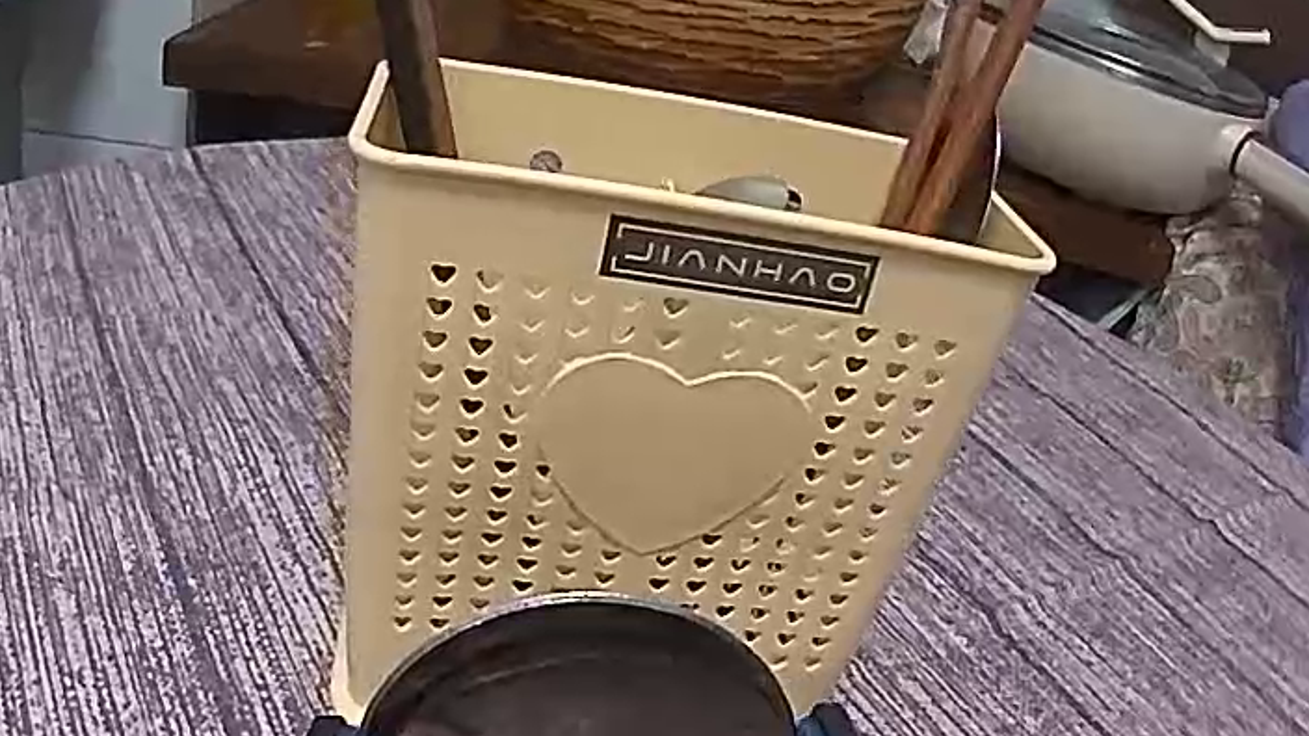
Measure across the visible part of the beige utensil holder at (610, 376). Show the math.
Actual size: about 12.9 cm
Opposite edges: (349, 388), (972, 403)
Size in pixels = sqrt((972 - 349)^2 + (403 - 388)^2) = 623 px
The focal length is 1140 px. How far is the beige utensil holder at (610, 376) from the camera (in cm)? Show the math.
Distance from the camera = focal length * actual size / size in pixels = 1140 * 12.9 / 623 = 23.6 cm
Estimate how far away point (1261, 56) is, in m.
0.852
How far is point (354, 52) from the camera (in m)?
0.806
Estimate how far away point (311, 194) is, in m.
0.555
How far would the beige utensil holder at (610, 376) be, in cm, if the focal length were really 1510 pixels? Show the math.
Distance from the camera = focal length * actual size / size in pixels = 1510 * 12.9 / 623 = 31.3 cm
